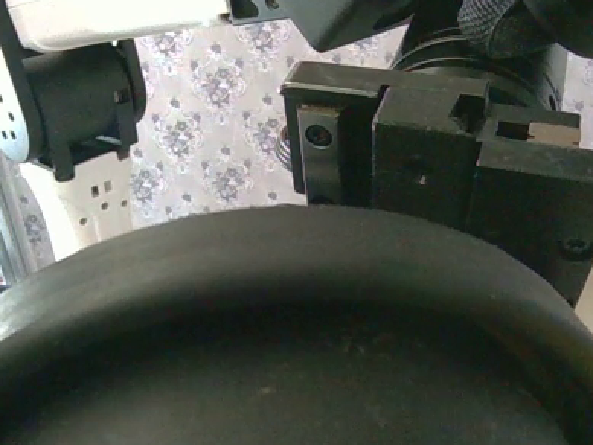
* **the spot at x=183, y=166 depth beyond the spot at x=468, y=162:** 66.5 centimeters
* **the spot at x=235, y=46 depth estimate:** 70.3 centimeters
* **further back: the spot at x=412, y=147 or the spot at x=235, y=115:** the spot at x=235, y=115
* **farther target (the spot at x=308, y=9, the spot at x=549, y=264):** the spot at x=308, y=9
